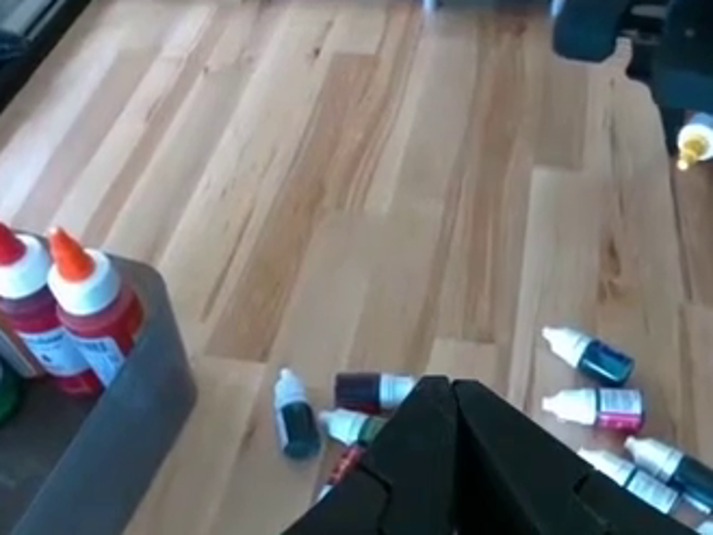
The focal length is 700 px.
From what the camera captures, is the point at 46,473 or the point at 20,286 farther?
the point at 46,473

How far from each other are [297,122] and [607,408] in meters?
0.304

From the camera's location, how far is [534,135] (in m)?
0.485

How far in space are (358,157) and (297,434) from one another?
216 millimetres

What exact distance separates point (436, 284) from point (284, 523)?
6.27 inches

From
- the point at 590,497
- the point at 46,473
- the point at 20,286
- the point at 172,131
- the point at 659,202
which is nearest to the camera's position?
the point at 590,497

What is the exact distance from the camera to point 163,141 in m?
0.522

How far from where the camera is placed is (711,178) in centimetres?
44.2

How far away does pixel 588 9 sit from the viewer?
41.4cm

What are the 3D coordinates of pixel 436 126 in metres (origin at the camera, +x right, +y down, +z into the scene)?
(0.058, -0.100, 0.502)

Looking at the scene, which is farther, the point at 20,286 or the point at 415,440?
the point at 20,286

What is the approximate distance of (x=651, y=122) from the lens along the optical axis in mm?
483

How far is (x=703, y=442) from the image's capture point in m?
0.330

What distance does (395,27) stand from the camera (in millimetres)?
585

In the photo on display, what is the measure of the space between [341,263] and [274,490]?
145 millimetres

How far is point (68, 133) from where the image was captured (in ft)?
1.768

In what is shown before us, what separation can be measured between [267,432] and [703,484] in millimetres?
210

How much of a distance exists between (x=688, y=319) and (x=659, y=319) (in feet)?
0.050

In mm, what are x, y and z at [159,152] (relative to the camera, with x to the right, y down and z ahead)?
(-140, -82, 514)

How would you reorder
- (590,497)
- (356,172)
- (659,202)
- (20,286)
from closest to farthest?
(590,497), (20,286), (659,202), (356,172)

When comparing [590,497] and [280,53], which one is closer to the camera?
[590,497]

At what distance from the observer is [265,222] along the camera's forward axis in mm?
459

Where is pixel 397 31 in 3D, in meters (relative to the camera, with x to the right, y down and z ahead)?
(0.035, -0.193, 0.582)
